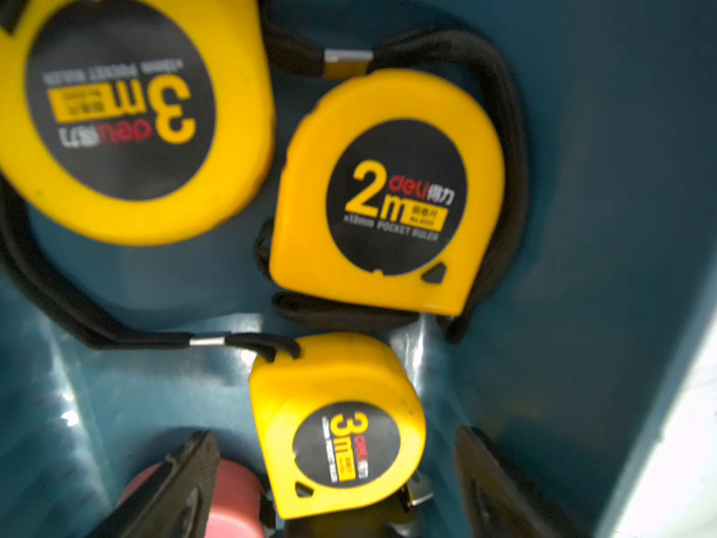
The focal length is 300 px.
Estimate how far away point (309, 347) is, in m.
0.094
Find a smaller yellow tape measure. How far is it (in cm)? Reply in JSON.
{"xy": [340, 421], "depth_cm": 8.7}
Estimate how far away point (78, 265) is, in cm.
9.0
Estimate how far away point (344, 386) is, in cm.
8.6
